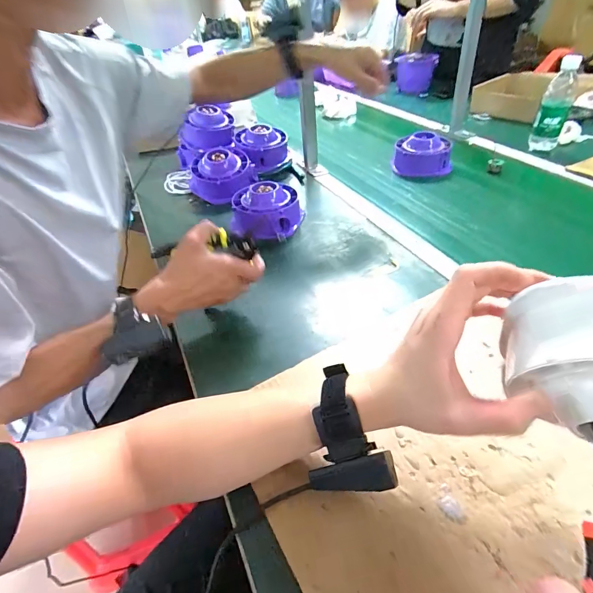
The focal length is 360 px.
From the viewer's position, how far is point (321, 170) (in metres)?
0.885

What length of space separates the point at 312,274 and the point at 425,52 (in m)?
1.399

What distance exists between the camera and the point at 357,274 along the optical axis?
58.4 centimetres

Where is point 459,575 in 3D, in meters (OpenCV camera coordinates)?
(0.125, 0.214, 0.276)

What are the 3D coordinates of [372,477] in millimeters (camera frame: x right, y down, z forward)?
(63, 150, 299)

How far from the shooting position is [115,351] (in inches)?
15.61

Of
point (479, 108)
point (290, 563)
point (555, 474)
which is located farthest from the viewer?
point (479, 108)

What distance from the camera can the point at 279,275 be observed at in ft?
1.931

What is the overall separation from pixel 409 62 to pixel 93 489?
171.7cm

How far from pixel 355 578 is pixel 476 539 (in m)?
0.104

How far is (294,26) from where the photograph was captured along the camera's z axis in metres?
0.656

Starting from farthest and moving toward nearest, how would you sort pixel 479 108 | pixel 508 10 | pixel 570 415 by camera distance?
pixel 508 10 > pixel 479 108 > pixel 570 415

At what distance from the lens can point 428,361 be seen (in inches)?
10.21

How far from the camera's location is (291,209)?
0.674m

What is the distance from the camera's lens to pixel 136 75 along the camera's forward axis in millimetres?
569

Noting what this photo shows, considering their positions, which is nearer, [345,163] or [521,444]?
[521,444]

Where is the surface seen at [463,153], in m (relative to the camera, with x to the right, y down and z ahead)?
(0.417, -0.358, 0.918)

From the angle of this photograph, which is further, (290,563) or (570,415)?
(290,563)

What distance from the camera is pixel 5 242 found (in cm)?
38.5

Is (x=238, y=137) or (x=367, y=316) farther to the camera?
(x=238, y=137)

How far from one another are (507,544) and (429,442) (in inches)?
3.74

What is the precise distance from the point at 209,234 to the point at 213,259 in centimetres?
3.6

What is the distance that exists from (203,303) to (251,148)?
20.38 inches
